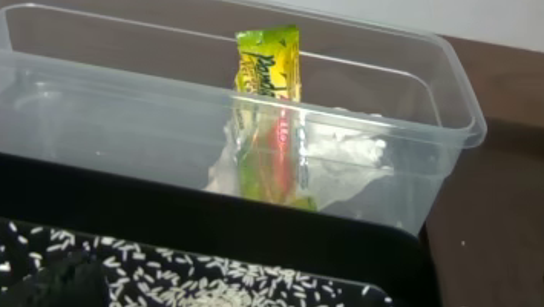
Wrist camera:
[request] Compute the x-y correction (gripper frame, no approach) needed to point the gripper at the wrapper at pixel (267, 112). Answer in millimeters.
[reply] To line the gripper up with the wrapper at pixel (267, 112) in its own frame, it should move 28 millimeters to the left and 43 millimeters down.
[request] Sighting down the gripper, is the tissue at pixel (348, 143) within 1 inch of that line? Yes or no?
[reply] No.
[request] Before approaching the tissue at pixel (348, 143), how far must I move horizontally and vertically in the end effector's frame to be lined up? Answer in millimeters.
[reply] To center the tissue at pixel (348, 143) on the tool axis, the gripper moves 13 millimeters to the right and 60 millimeters down.
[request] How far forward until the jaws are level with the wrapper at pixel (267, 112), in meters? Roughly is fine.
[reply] The wrapper at pixel (267, 112) is 0.15 meters ahead.
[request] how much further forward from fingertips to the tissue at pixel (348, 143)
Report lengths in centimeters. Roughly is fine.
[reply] About 15 centimeters.
